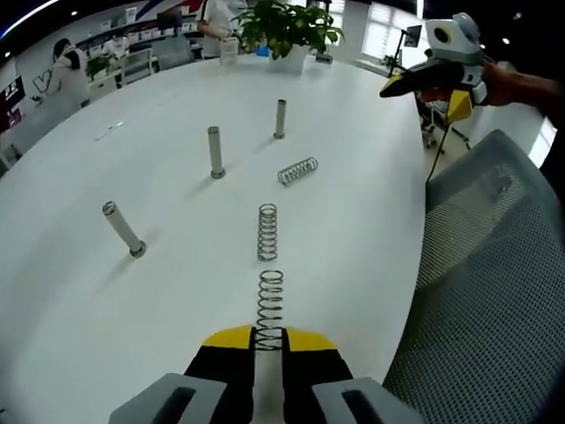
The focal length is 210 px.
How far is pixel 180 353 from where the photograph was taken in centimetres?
10.6

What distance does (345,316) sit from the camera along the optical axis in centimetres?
13.8

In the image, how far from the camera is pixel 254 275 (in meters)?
0.154

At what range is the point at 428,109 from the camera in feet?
6.971

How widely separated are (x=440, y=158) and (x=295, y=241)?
3.100 metres

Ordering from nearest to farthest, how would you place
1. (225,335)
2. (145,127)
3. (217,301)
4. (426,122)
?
1. (225,335)
2. (217,301)
3. (145,127)
4. (426,122)

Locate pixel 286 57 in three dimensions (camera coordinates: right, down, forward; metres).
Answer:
(0.024, -0.578, 0.628)

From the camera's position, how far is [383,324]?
134mm

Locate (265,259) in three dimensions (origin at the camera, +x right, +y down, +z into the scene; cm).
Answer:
(-1.4, 3.7, 16.1)

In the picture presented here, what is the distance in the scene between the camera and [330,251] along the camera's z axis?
175mm

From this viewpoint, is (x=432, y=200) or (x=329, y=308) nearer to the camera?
(x=329, y=308)

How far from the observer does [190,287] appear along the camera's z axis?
14.0 cm

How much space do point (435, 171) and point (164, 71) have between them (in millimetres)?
2658

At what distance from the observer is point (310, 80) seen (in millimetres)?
628

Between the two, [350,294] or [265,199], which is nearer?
[350,294]

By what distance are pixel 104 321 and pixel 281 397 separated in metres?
0.147

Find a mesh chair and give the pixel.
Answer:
[496,283]

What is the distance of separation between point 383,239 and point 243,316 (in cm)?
14.9
